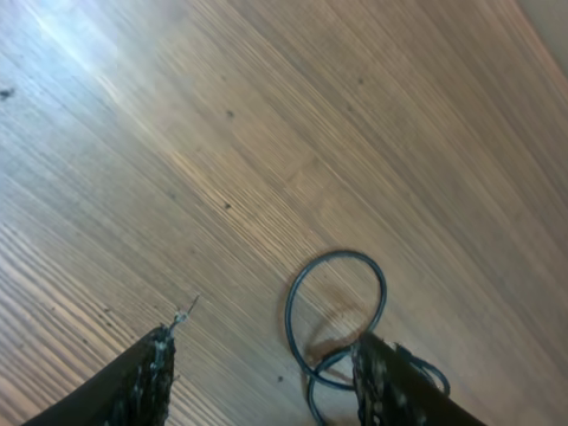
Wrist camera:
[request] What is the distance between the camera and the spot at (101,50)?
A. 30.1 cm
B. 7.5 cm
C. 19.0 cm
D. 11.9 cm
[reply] A. 30.1 cm
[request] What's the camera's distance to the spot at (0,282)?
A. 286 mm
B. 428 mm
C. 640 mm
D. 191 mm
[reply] A. 286 mm
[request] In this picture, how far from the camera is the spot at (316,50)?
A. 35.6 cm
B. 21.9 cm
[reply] A. 35.6 cm
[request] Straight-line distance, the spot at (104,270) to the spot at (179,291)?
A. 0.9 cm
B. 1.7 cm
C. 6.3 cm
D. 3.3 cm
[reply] C. 6.3 cm
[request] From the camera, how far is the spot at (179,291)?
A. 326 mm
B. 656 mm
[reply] A. 326 mm
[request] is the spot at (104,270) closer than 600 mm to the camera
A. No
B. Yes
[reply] B. Yes
